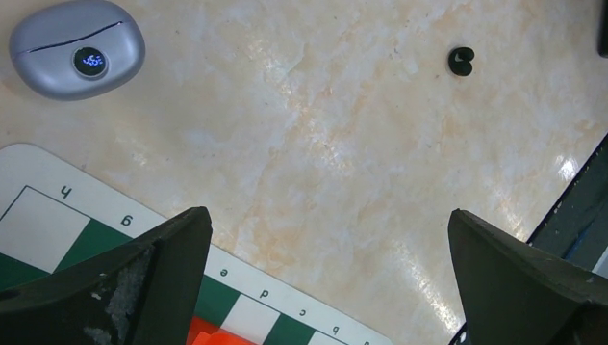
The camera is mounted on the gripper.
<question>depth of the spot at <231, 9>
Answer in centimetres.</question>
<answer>Around 27.5 centimetres.</answer>
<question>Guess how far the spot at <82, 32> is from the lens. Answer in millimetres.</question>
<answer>Around 216 millimetres.</answer>
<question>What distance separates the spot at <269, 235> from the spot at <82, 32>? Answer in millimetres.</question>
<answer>Around 172 millimetres.</answer>
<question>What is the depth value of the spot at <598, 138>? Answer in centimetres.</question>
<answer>Around 48.8 centimetres.</answer>
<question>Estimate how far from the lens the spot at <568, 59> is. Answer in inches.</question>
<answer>Around 17.5 inches.</answer>
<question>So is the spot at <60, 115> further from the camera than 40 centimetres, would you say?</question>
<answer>Nope.</answer>
